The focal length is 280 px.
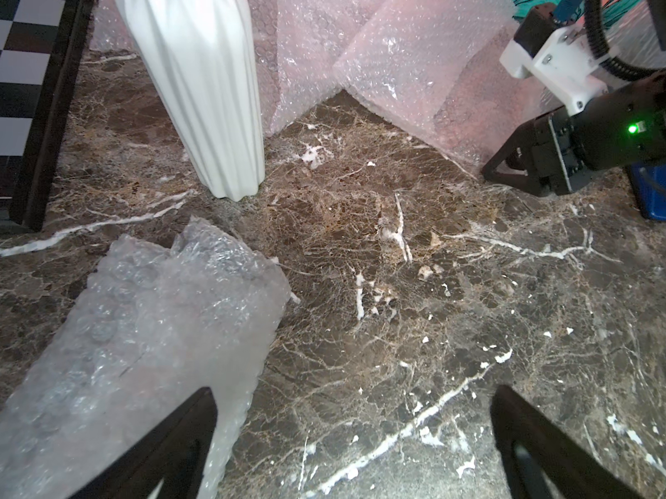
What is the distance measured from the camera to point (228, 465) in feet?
0.670

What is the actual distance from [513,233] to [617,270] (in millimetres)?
137

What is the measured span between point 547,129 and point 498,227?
0.349 ft

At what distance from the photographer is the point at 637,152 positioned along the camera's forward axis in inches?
7.39

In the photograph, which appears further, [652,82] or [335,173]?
[335,173]

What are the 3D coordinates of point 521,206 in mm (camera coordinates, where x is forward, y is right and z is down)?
(311, 222, -48)

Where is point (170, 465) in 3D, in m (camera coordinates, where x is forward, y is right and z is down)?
(0.078, -0.042, 0.053)

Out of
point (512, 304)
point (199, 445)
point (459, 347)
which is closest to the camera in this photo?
point (199, 445)

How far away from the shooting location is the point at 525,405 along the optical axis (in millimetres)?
78

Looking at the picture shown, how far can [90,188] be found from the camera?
0.249 meters

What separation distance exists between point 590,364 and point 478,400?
133 millimetres

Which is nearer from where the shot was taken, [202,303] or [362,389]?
[202,303]

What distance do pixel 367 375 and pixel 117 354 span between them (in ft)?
0.548

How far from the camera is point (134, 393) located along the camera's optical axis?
141 mm

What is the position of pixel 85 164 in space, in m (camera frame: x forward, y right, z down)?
(0.254, -0.212, -0.069)

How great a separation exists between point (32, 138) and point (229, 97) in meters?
0.180

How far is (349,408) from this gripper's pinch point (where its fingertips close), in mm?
145

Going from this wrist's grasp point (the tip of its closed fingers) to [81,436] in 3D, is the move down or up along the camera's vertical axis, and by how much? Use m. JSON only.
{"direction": "down", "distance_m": 0.029}

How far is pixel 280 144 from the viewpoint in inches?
11.41

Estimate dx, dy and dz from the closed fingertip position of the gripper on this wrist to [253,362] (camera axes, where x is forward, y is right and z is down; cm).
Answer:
(7.8, -5.4, 1.5)

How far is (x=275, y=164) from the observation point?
281 millimetres

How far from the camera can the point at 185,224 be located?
251 millimetres

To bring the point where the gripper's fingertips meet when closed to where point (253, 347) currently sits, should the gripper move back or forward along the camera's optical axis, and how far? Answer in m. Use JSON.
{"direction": "forward", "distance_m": 0.078}

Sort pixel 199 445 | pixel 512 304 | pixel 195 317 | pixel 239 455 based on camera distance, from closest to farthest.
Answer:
pixel 199 445 → pixel 195 317 → pixel 239 455 → pixel 512 304

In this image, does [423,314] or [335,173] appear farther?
[335,173]

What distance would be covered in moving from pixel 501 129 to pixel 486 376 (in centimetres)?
28.3

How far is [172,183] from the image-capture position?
260 mm
